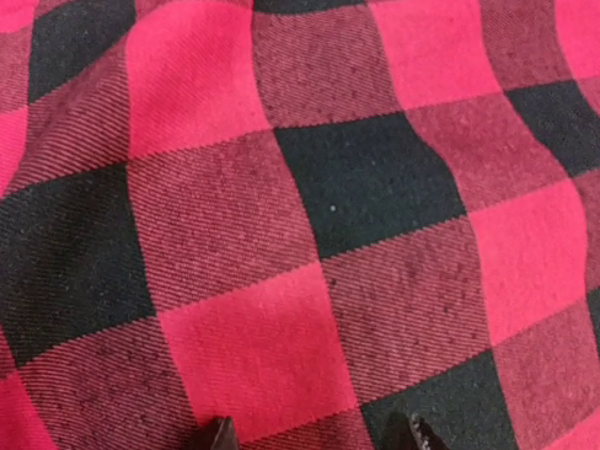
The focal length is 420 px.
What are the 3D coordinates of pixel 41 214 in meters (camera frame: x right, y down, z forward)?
(-0.060, -0.002, 0.084)

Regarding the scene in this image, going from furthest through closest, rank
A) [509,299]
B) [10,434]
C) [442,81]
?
1. [442,81]
2. [509,299]
3. [10,434]

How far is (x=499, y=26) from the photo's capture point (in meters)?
0.128

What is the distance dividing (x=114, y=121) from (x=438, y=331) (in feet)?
0.304

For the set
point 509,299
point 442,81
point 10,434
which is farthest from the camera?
point 442,81

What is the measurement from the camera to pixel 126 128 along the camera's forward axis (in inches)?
3.60

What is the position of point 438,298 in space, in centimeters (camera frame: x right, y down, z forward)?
(3.4, 1.8, 9.8)

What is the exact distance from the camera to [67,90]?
9.5 centimetres

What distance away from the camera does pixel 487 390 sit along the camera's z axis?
9.7 cm

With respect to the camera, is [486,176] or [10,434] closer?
[10,434]

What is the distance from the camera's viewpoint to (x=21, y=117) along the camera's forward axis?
9.4 centimetres

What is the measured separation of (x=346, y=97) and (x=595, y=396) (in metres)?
0.123

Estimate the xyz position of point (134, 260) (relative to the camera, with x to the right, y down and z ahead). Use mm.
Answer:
(-38, 8, 90)

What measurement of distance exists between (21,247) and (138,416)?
1.84 inches

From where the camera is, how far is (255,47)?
0.110 m

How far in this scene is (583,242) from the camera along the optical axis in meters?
0.112

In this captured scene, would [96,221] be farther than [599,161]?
No

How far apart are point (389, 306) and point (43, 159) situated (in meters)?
0.090

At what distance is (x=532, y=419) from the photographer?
0.098m

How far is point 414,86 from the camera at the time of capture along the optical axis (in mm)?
121

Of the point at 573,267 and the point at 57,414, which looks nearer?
the point at 57,414

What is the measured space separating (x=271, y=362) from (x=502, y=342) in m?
0.061

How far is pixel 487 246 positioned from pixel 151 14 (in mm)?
109
